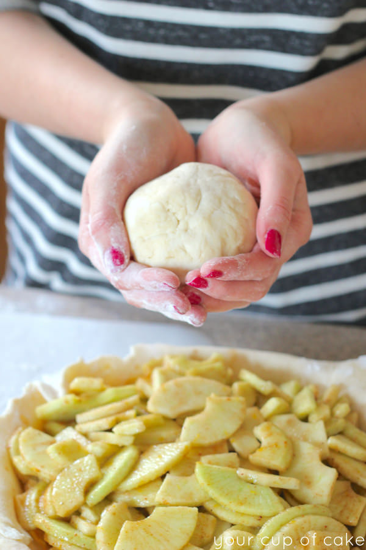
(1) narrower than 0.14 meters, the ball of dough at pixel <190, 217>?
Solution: yes
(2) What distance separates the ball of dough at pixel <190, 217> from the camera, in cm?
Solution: It's roughly 51.2 centimeters from the lens.
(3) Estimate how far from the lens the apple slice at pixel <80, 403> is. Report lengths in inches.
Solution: Estimated at 21.5 inches.
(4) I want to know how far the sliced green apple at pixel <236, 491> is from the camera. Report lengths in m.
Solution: It's roughly 0.476 meters from the lens.
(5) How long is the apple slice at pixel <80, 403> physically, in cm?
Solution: It comes to about 6.9 centimeters.
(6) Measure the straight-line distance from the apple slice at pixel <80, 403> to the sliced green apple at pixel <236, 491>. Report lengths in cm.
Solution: approx 12.9 centimeters
